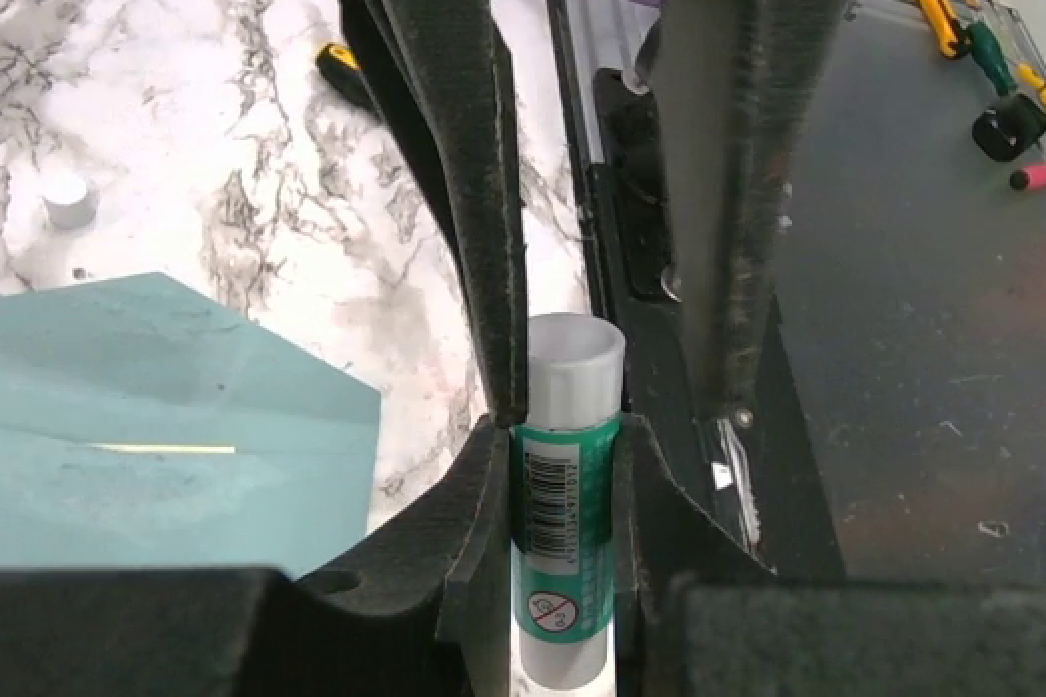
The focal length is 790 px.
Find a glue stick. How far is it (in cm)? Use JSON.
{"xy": [556, 625], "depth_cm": 4.1}
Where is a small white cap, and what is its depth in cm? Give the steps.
Location: (67, 195)
Endpoints: (69, 173), (69, 229)
Span in the image = 229 - 173 = 56 px
Actual span ≈ 2.8 cm
Depth = focal length × actual span / span in the image = 790 × 2.8 / 56 = 39.5 cm
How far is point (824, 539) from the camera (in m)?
0.475
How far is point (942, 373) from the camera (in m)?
0.587
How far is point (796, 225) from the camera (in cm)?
60.2
